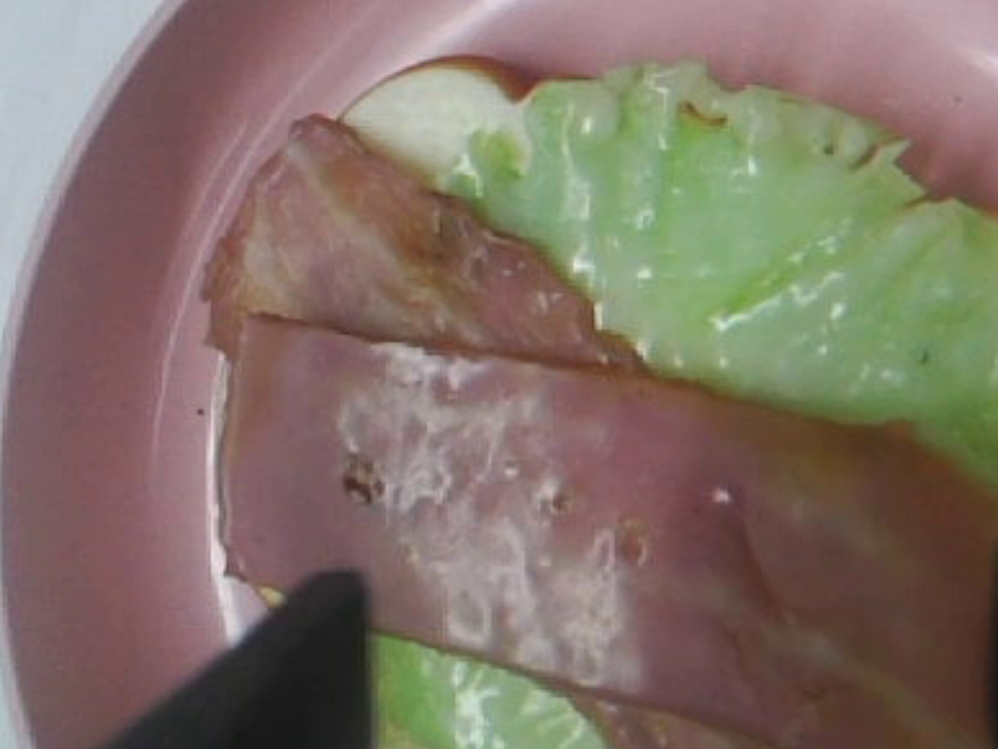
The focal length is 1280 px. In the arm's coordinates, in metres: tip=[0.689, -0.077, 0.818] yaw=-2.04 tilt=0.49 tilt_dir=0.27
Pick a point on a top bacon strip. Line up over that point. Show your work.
Top bacon strip: at (610, 544)
Where the gripper would land: (777, 553)
Gap right in the image ≈ -0.023 m
Gap up in the image ≈ -0.001 m
Image right, in the arm's axes = (cos(yaw), sin(yaw)) = (cos(-2.04), sin(-2.04)) = (-0.452, -0.892)
Image up, in the arm's axes = (-sin(yaw), cos(yaw)) = (0.892, -0.452)
Move = gap right * image right + gap up * image up = -0.023 * (-0.452, -0.892) + (-0.001) * (0.892, -0.452) = (0.010, 0.021) m
New position = tip + move = (0.689, -0.077) + (0.010, 0.021) = (0.699, -0.056) m
Distance to move = sqrt(0.010^2 + 0.021^2) = 0.023 m
Lined up already (within 0.02 m)? 0.023 >= 0.02, so no
